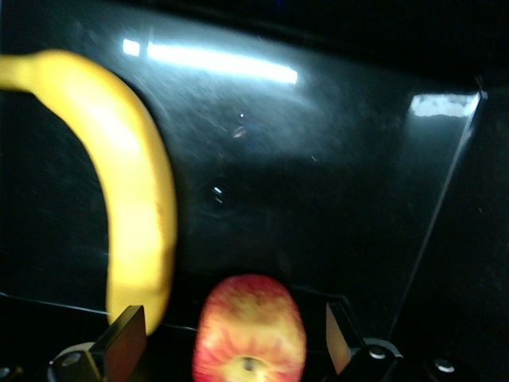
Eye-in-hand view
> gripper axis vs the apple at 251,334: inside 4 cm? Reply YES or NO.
YES
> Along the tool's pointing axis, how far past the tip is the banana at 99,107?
0.9 cm
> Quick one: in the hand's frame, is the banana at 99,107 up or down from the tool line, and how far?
Up by 10.8 cm
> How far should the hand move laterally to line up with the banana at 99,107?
Left by 7.4 cm
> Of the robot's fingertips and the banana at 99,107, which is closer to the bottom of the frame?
The robot's fingertips
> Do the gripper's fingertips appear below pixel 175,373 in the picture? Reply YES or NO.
NO
